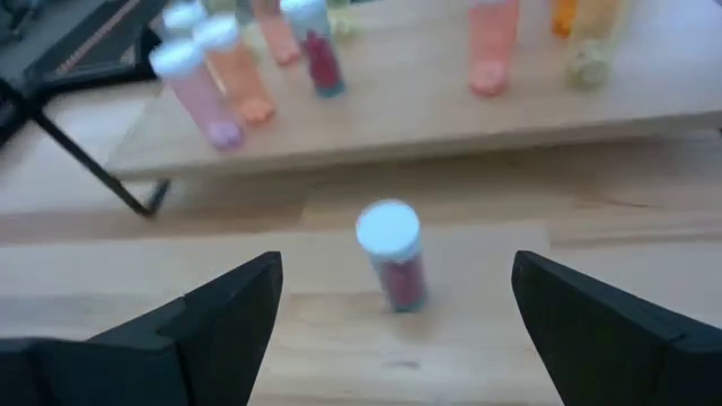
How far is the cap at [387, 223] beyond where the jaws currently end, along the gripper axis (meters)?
around 0.053 m

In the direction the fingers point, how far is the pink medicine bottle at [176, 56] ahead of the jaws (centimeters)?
around 12.0 cm

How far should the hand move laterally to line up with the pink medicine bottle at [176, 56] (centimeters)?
left by 11.0 cm

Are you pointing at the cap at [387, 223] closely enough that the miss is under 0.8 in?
yes

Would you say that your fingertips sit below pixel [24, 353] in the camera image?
no

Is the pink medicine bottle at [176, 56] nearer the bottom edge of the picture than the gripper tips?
no

